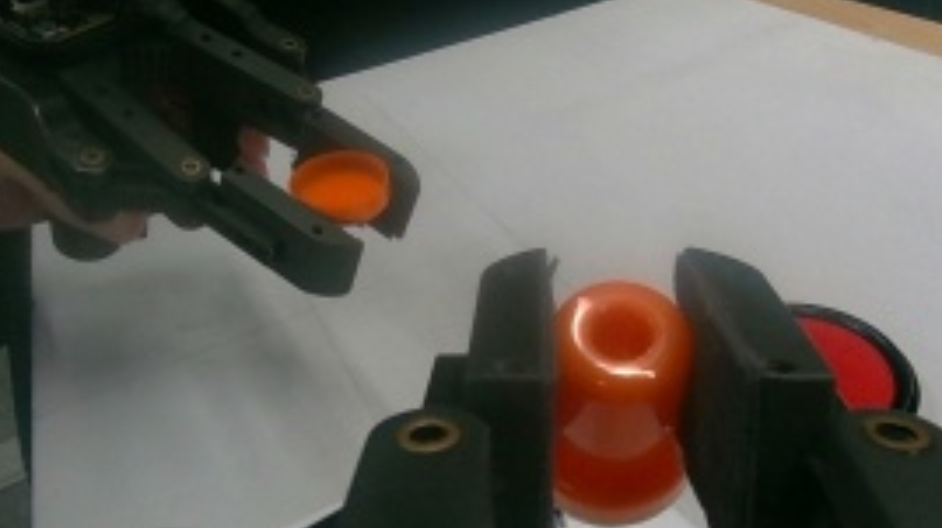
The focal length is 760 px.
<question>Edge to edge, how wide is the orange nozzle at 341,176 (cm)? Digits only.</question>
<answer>2.5</answer>
